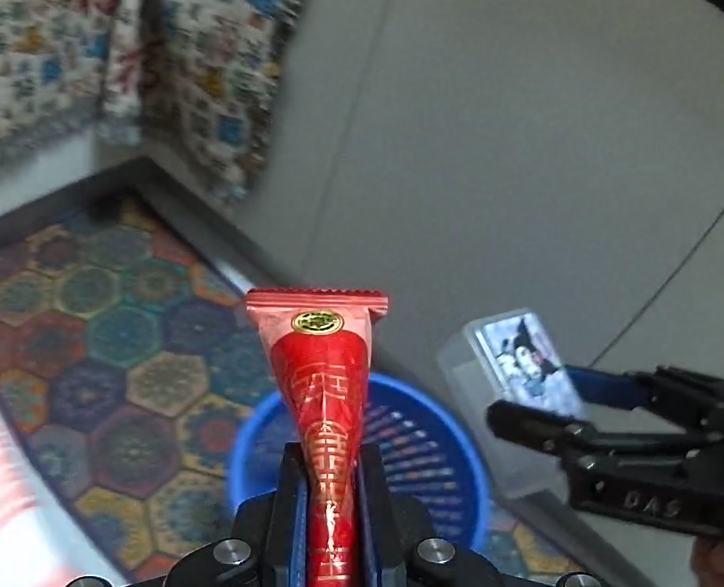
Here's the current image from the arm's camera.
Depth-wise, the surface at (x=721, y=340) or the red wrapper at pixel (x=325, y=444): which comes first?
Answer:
The red wrapper at pixel (x=325, y=444).
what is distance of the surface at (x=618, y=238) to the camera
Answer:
43.9cm.
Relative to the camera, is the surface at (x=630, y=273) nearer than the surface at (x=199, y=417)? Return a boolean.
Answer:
True
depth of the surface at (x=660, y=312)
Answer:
43.5cm.
